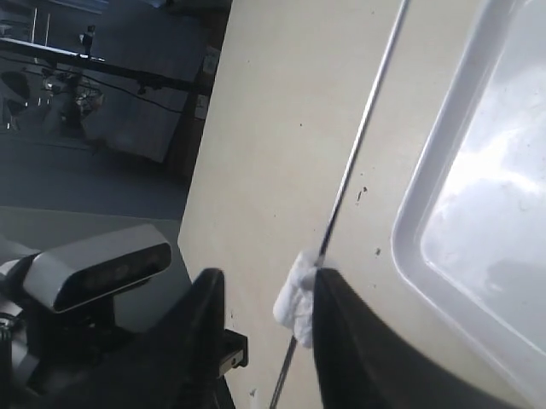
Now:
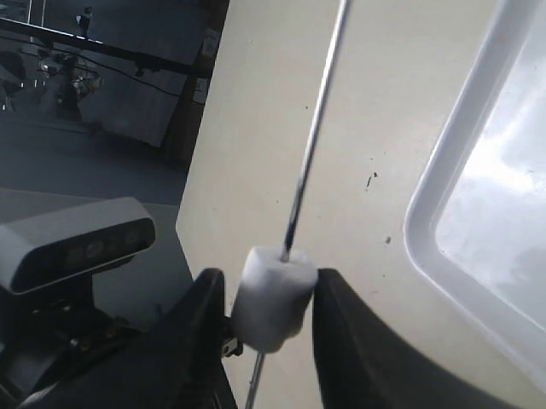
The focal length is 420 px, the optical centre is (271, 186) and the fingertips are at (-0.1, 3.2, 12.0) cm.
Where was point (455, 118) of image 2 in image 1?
[435, 136]
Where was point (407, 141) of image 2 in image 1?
[393, 157]
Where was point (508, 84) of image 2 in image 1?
[483, 104]
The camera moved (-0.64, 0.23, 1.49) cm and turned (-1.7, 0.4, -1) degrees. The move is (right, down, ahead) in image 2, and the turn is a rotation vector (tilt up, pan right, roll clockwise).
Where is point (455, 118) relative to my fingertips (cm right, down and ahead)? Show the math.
In image 1: (435, 136)
Lens distortion: small
With the camera's turn undone = (435, 136) rotated by (1.7, -0.4, 1) degrees = (433, 126)
Parallax in x = 433 - 455 = -22 px
Pixels from centre = 433 - 271 = 162 px
Depth = (focal length * move right - pixels from centre * move ahead) / parallax = (420 * (-0.64) - 162 * 1.49) / (-22) = (-268.8 - 241.38) / (-22) = -510.18 / (-22) = 23.2 cm
Right of the camera = (x - centre x) * depth / focal length = (455 - 271) * 23.2 / 420 = 10.2 cm
Down from the camera = (y - centre y) * depth / focal length = (118 - 186) * 23.2 / 420 = -3.8 cm
From the fingertips = (right, down, depth) - fingertips = (10.2, -3.8, 23.2) - (-0.1, 3.2, 12.0) = (10.3, -7.0, 11.2) cm
If I closed now, would that point be between the fingertips? no
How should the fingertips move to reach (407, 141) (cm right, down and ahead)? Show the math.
In image 1: (393, 157)
Lens distortion: small
With the camera's turn undone = (393, 157) rotated by (1.7, -0.4, 1) degrees = (391, 147)
Parallax in x = 391 - 407 = -16 px
Pixels from centre = 391 - 271 = 120 px
Depth = (focal length * move right - pixels from centre * move ahead) / parallax = (420 * (-0.64) - 120 * 1.49) / (-16) = (-268.8 - 178.8) / (-16) = -447.6 / (-16) = 28.0 cm
Right of the camera = (x - centre x) * depth / focal length = (407 - 271) * 28.0 / 420 = 9.1 cm
Down from the camera = (y - centre y) * depth / focal length = (141 - 186) * 28.0 / 420 = -3.0 cm
From the fingertips = (right, down, depth) - fingertips = (9.1, -3.0, 28.0) - (-0.1, 3.2, 12.0) = (9.2, -6.2, 16.0) cm
If I closed now, would that point be between the fingertips? no
